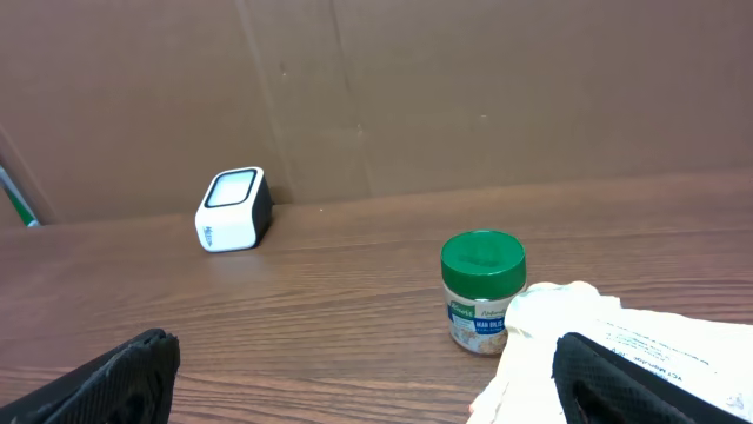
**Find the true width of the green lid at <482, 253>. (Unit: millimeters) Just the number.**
62

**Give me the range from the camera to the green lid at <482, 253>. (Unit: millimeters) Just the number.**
303

